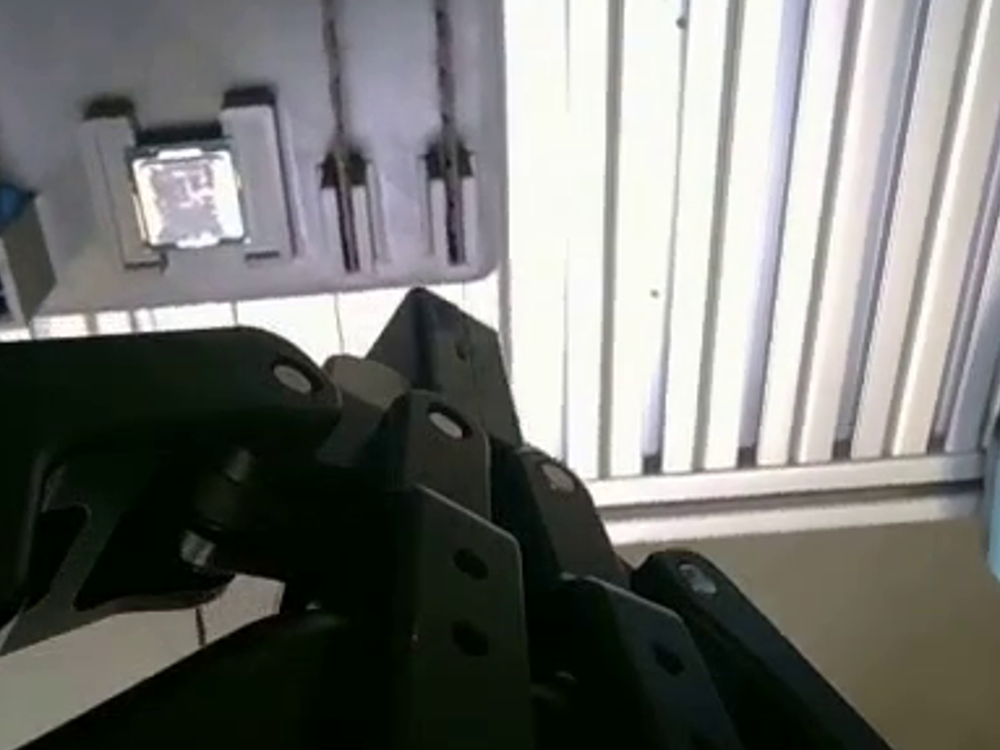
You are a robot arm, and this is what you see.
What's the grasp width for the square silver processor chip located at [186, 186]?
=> Something like 3.6 cm.
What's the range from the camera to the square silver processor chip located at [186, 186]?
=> I'd estimate 34.5 cm.
